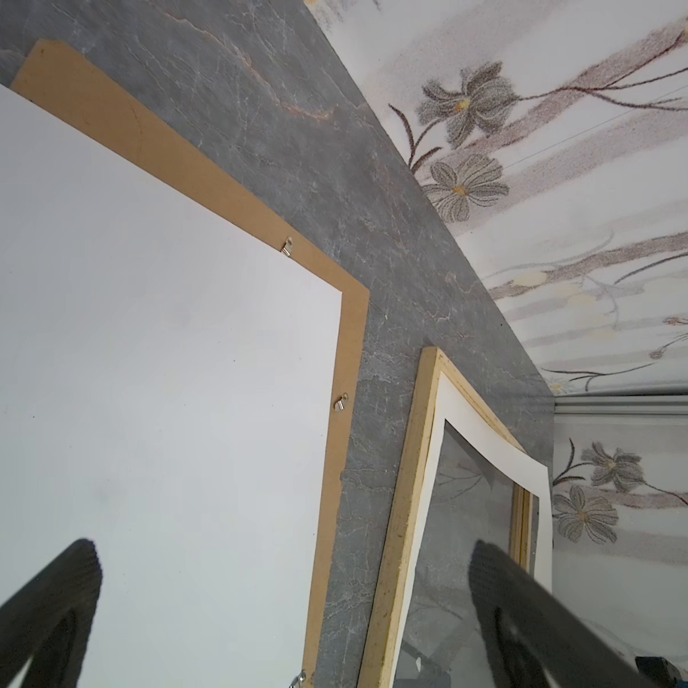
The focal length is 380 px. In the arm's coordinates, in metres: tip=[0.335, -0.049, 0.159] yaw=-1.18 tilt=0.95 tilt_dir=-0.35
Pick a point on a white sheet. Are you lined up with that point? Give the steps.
White sheet: pixel (39, 364)
Going straight down, the gripper lands at: (87, 486)
Gap right in the image ~ -0.027 m
Gap up in the image ~ 0.056 m
Image right, in the arm's axes = (cos(yaw), sin(yaw)) = (cos(-1.18), sin(-1.18)) = (0.381, -0.925)
Image up, in the arm's axes = (-sin(yaw), cos(yaw)) = (0.925, 0.381)
Move = gap right * image right + gap up * image up = -0.027 * (0.381, -0.925) + 0.056 * (0.925, 0.381) = (0.042, 0.046) m
Goal = tip + move = (0.335, -0.049) + (0.042, 0.046) = (0.377, -0.003) m
Distance to move = sqrt(0.042**2 + 0.046**2) = 0.062 m
Lined up (within 0.02 m)? 0.062 >= 0.02, so no
